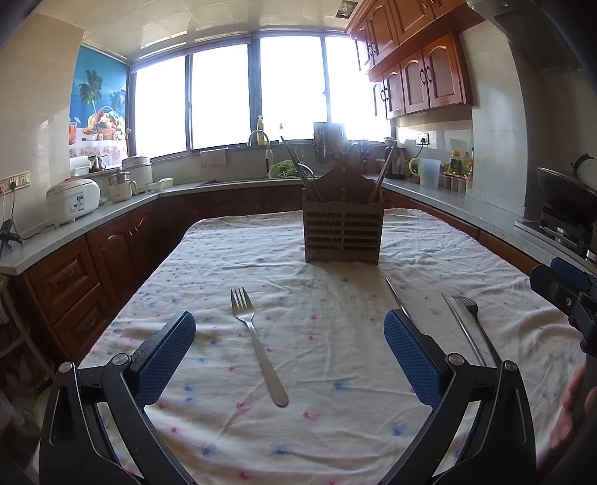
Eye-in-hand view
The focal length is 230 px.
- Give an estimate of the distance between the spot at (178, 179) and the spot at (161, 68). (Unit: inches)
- 51.1 in
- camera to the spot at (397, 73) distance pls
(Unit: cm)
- 114.1 cm
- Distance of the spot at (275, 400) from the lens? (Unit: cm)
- 17.1 cm
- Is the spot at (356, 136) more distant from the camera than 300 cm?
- No
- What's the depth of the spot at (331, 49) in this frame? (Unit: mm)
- 1592 mm
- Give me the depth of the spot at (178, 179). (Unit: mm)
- 1824 mm
